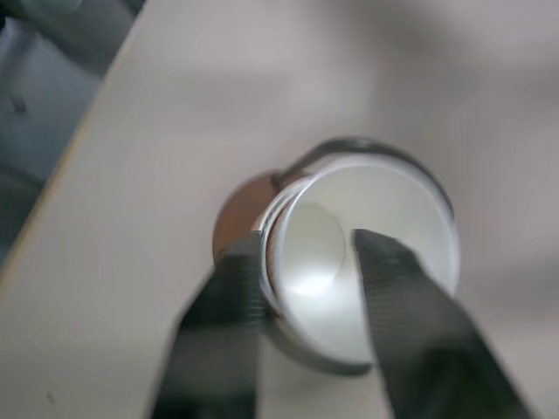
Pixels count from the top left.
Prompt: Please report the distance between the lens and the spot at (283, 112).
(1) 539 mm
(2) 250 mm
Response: 2

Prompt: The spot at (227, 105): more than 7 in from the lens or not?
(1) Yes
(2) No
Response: 1

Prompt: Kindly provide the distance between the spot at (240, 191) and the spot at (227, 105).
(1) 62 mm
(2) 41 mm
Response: 1

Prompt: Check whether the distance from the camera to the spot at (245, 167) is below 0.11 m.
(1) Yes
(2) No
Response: 2

